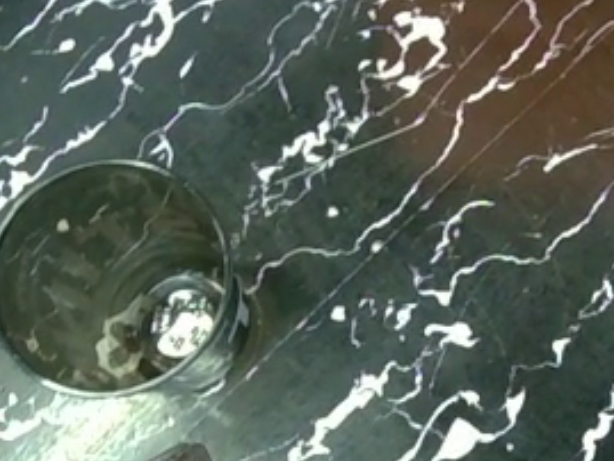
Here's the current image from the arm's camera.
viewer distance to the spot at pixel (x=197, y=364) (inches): 14.9
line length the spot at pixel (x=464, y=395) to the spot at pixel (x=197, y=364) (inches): 4.6
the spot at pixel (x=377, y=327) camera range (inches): 16.2
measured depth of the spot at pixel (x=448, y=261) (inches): 16.4
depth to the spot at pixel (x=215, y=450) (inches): 16.1
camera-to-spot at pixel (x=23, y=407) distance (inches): 16.8
